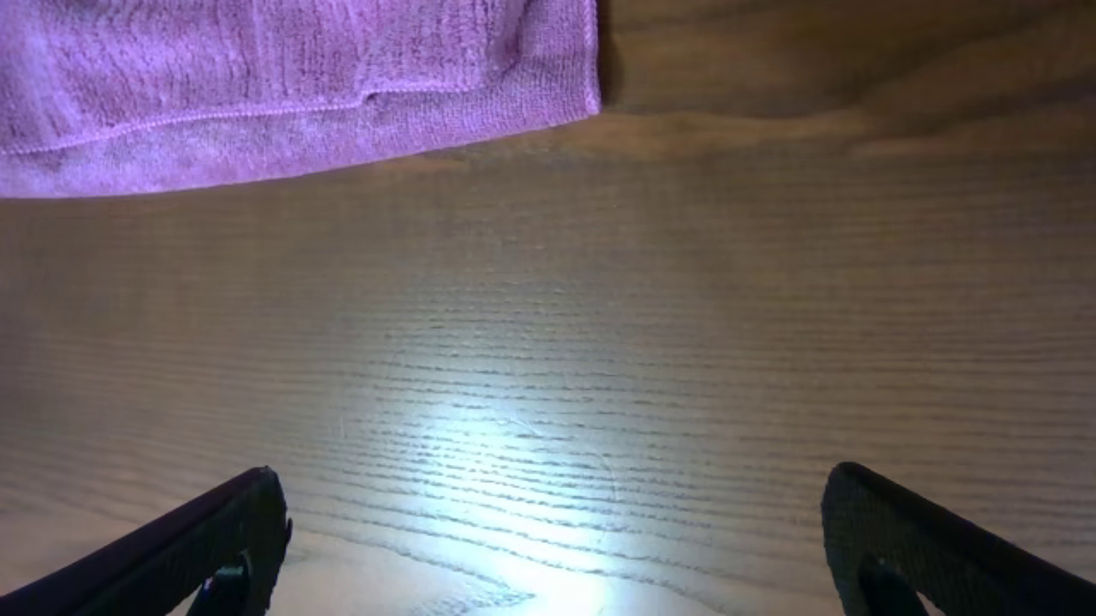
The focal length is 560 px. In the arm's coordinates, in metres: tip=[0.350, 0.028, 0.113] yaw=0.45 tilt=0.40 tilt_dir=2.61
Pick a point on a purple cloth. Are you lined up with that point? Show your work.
Purple cloth: at (168, 94)
Going straight down, the gripper lands at: (617, 364)
Error right in the picture ≈ -0.189 m
Error up in the picture ≈ 0.108 m
Picture right, in the arm's axes = (cos(yaw), sin(yaw)) = (cos(0.45), sin(0.45)) = (0.900, 0.435)
Picture up, in the arm's axes = (-sin(yaw), cos(yaw)) = (-0.435, 0.900)
Move = error right × picture right + error up × picture up = -0.189 × (0.900, 0.435) + 0.108 × (-0.435, 0.900) = (-0.217, 0.015) m
New position = tip + move = (0.350, 0.028) + (-0.217, 0.015) = (0.133, 0.043) m
Length of the move = √((-0.217)² + 0.015²) = 0.218 m
Lined up (within 0.02 m)? 0.218 ≥ 0.02, so no
